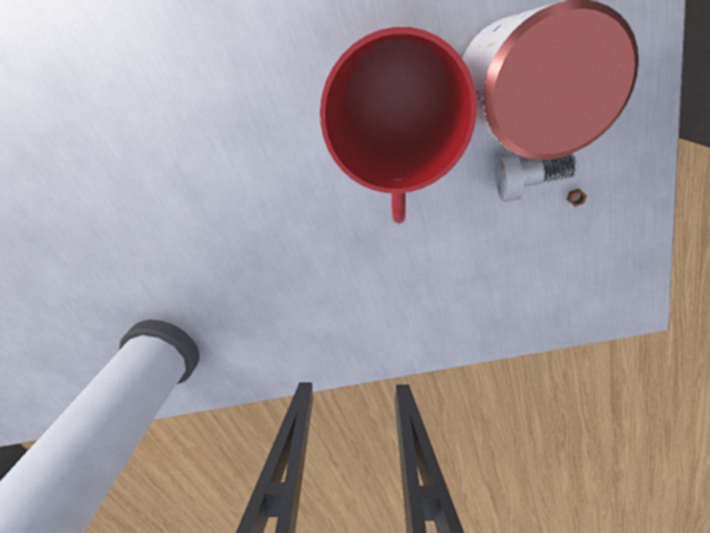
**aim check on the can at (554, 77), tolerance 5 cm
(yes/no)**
No.

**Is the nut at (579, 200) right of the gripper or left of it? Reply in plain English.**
Measured against the claw, the nut at (579, 200) lies right.

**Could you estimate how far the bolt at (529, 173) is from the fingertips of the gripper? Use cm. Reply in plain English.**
The distance separating the bolt at (529, 173) from the fingertips is 25.6 cm.

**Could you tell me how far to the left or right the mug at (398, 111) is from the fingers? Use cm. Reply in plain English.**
Centering the tool tip on the mug at (398, 111) calls for a sideways translation of 3.2 cm to the right.

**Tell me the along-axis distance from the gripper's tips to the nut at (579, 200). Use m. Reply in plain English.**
The fingertips would draw level with the nut at (579, 200) after a forward move of 0.240 m.

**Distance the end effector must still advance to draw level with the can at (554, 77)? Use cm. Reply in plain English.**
To be level with the can at (554, 77), the gripper must still advance 13.9 cm.

